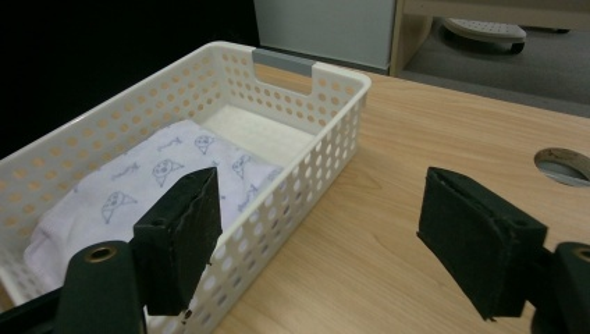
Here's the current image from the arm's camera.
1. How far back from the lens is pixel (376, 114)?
35.3 centimetres
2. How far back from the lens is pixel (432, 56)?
152.6 centimetres
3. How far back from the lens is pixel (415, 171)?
28.6 centimetres
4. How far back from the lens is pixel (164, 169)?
28.5 centimetres
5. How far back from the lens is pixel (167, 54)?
102.7 centimetres
